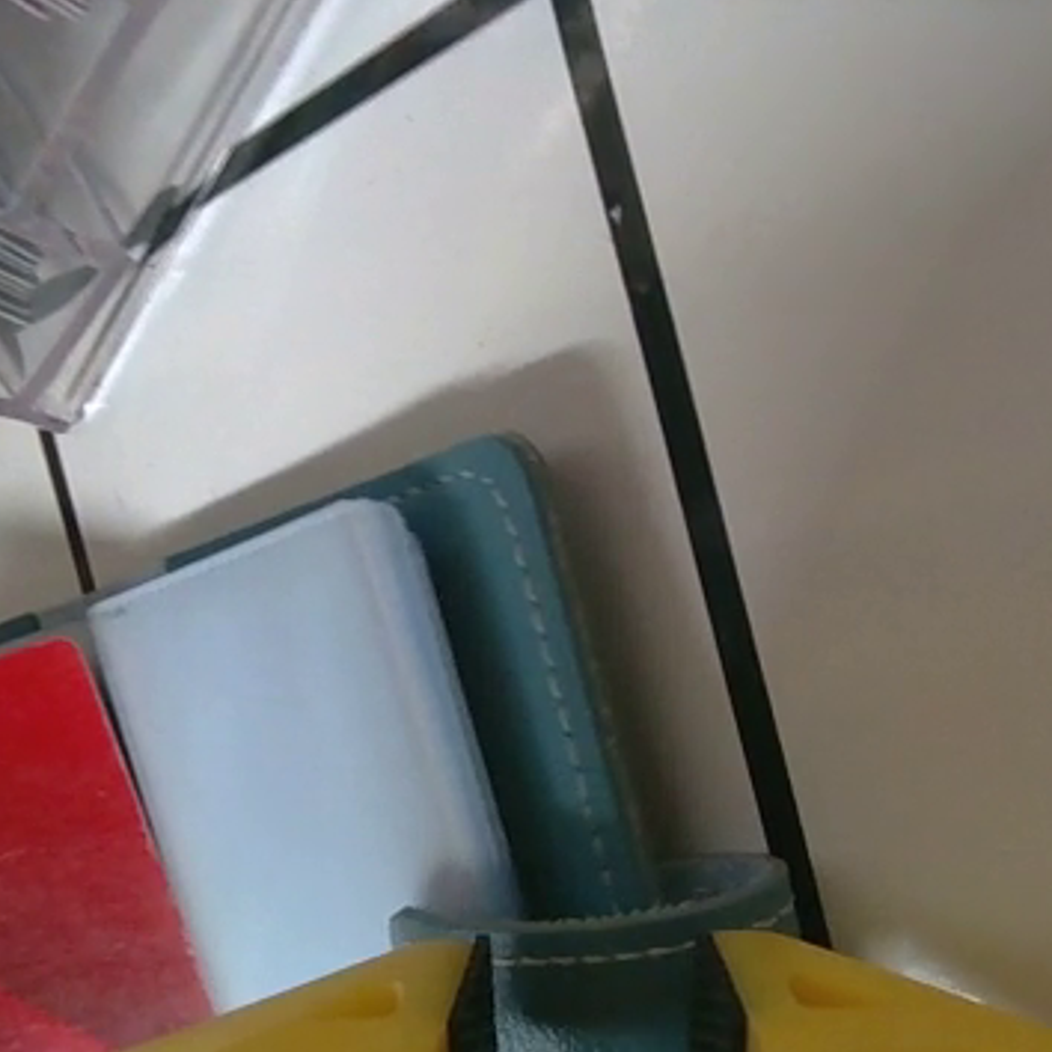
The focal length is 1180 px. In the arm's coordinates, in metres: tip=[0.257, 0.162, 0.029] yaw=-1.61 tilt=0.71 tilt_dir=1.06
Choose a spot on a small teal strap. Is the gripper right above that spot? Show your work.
Small teal strap: pixel (578, 949)
Spot straight below the gripper: (623, 978)
Offset right in the picture ≈ -0.004 m
Offset up in the picture ≈ 0.002 m
Picture right, in the arm's axes = (cos(yaw), sin(yaw)) = (cos(-1.61), sin(-1.61)) = (-0.039, -0.999)
Picture up, in the arm's axes = (-sin(yaw), cos(yaw)) = (0.999, -0.039)
Move = offset right * picture right + offset up * picture up = -0.004 * (-0.039, -0.999) + 0.002 * (0.999, -0.039) = (0.002, 0.004) m
Goal = tip + move = (0.257, 0.162) + (0.002, 0.004) = (0.259, 0.166) m
Distance to move = sqrt(0.002^2 + 0.004^2) = 0.004 m
Lined up (within 0.02 m)? 0.004 < 0.02, so yes
